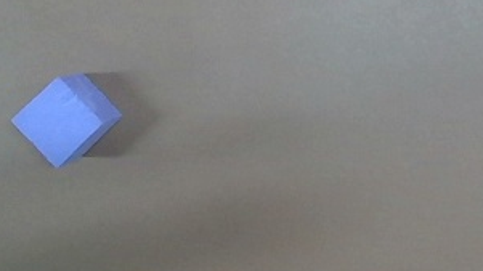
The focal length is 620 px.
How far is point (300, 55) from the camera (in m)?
0.61
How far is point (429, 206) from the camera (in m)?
0.62
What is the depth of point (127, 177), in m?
0.61
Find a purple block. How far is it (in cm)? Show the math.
Location: (69, 114)
Opposite edges: (37, 146), (97, 89)
Size in the image = sqrt((97 - 37)^2 + (146 - 89)^2) = 83 px
True size: about 7.3 cm
Depth = focal length * true size / size in the image = 620 * 7.3 / 83 = 54.5 cm
